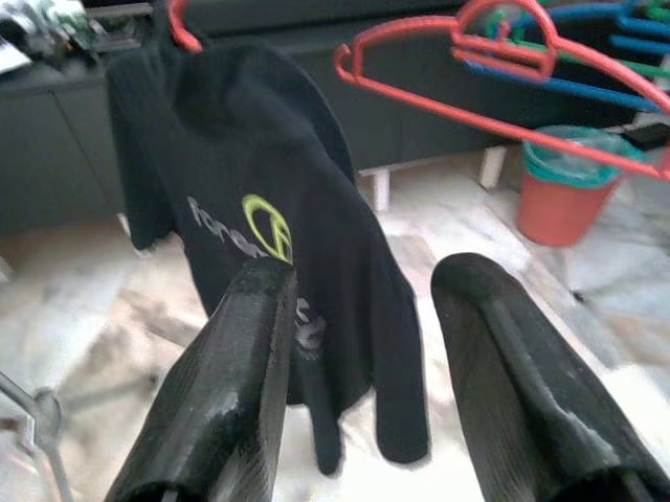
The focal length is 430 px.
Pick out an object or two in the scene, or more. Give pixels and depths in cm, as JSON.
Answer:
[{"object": "yellow-green logo", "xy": [266, 224], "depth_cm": 34.9}]

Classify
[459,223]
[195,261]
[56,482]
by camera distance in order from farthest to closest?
[459,223] > [56,482] > [195,261]

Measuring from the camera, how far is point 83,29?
1.030 m

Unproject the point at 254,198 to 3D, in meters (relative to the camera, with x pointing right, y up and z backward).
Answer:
(-0.065, 0.044, -0.338)

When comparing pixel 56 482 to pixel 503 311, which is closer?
pixel 503 311

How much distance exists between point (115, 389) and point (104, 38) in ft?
2.666

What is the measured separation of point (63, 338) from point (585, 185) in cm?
130.6

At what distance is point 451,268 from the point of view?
95 millimetres

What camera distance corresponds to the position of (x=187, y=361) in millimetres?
63

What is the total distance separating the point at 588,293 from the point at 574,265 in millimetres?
108

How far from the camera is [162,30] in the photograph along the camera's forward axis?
0.308 meters

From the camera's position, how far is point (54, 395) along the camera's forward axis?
896 millimetres

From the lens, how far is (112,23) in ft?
3.387

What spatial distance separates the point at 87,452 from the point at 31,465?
0.334 feet

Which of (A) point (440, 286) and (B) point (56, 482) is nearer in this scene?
(A) point (440, 286)

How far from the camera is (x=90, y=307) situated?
1.082 meters

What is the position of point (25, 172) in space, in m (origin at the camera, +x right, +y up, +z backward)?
(-0.687, 0.183, -0.936)

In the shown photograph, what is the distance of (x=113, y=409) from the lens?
898mm
